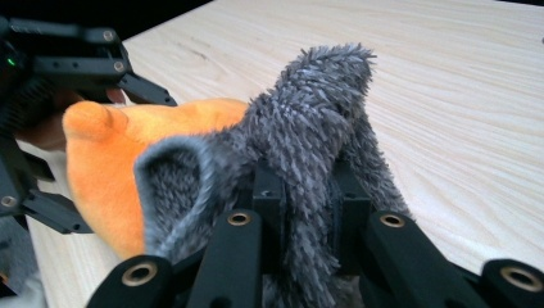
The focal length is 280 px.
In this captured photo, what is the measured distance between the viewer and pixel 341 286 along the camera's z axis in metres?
0.077

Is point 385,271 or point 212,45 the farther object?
point 212,45

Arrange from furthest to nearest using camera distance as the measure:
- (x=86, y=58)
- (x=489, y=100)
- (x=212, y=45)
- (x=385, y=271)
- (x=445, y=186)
(x=212, y=45), (x=489, y=100), (x=445, y=186), (x=86, y=58), (x=385, y=271)

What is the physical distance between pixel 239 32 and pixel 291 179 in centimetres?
42.2

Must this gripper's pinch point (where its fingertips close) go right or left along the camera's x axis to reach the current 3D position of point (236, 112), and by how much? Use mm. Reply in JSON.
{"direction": "left", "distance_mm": 26}

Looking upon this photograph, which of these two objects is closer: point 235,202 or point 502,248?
point 235,202

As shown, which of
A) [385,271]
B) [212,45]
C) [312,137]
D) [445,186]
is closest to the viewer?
[385,271]

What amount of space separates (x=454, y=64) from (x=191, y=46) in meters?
0.359

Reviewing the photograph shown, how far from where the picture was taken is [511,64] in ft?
0.940

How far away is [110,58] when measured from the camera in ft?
0.562

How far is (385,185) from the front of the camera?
0.322 feet

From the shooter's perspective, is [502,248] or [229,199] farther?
[502,248]

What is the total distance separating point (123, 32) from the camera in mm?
553

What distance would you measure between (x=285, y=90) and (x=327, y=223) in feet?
0.137

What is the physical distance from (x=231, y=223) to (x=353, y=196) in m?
0.032

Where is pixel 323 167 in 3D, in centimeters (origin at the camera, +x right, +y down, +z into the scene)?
(1.5, 0.4, 8.2)

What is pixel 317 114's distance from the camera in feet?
0.268

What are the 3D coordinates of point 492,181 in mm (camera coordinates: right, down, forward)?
(160, 20, 201)

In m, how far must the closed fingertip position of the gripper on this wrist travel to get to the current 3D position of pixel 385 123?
0.177

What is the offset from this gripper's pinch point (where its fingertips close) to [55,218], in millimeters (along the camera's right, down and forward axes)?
(-121, 27, 31)

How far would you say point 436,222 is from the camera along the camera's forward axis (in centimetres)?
18.7

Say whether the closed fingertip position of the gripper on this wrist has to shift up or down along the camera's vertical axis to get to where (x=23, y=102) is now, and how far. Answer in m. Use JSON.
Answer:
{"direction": "up", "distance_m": 0.037}

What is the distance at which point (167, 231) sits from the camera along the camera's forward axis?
0.317 feet

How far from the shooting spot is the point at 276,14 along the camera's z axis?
0.471 metres

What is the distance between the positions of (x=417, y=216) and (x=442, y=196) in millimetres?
25

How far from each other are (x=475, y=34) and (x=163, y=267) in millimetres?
424

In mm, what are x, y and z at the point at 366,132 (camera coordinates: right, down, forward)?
(33, -7, 96)
